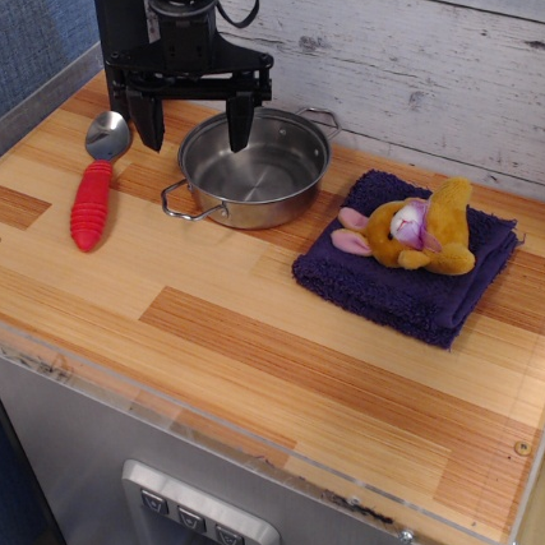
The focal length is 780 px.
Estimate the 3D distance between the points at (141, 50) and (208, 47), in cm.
5.0
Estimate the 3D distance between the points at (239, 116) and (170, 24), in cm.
7.6
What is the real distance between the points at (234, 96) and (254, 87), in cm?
1.5
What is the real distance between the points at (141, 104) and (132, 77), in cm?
1.7
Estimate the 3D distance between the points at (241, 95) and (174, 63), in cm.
4.5
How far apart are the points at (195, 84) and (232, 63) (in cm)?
3.0
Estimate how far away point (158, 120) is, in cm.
51.7
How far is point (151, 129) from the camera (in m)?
0.502
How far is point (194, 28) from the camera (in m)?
0.442
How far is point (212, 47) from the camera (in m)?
0.472
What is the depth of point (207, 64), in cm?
46.2
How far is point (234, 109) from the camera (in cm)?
48.5
